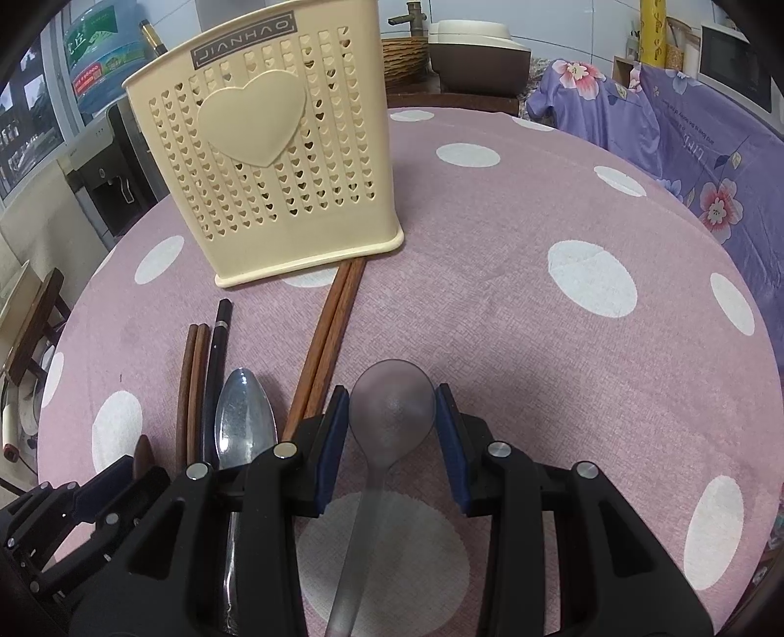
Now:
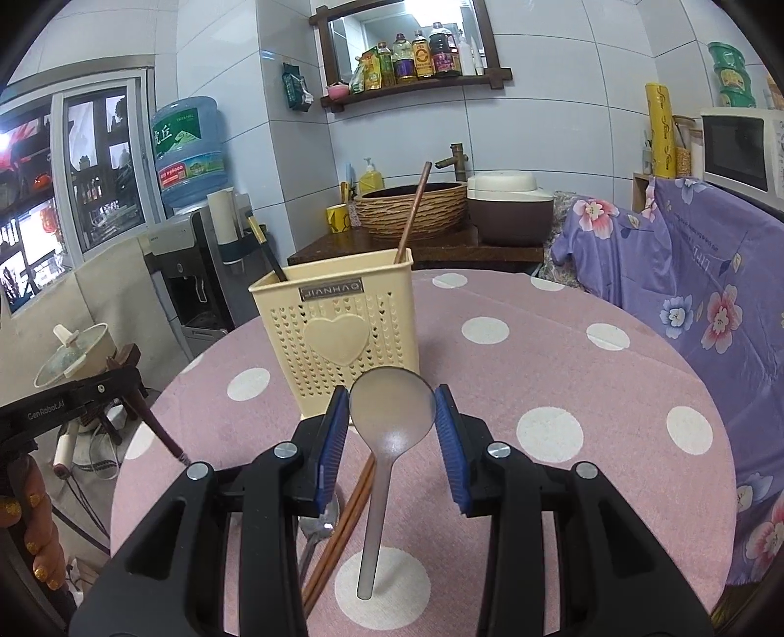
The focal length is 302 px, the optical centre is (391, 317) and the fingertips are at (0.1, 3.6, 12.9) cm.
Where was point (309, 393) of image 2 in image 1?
[219, 231]
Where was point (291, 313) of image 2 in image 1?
[179, 95]
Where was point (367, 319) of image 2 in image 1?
[303, 76]
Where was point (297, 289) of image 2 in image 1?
[188, 53]
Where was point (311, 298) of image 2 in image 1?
[210, 60]
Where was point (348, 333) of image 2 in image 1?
[270, 105]
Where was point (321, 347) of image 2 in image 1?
[227, 140]
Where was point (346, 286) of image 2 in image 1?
[267, 27]
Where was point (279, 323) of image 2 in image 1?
[162, 119]
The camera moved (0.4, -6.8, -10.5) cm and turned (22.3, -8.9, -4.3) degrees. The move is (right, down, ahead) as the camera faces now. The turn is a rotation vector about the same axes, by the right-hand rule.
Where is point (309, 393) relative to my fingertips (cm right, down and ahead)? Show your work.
Match in image 1: (219, 231)
Lens distortion: too large to triangulate
Depth ≈ 28.2 cm
Right of the camera ≈ -8.0 cm
Down from the camera ≈ 7.5 cm
From the fingertips = (right, down, depth) - fingertips = (-8.0, 7.5, 28.2) - (0.1, 3.6, 12.9) = (-8.1, 3.9, 15.3) cm
Is that point where the fingertips would close? no
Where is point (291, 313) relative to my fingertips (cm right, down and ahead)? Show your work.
Match in image 1: (179, 95)
Lens distortion: too large to triangulate
Depth ≈ 24.1 cm
Right of the camera ≈ -8.3 cm
Down from the camera ≈ -0.3 cm
From the fingertips = (right, down, depth) - fingertips = (-8.3, -0.3, 24.1) - (0.1, 3.6, 12.9) = (-8.4, -3.9, 11.2) cm
Is that point where the fingertips would close? no
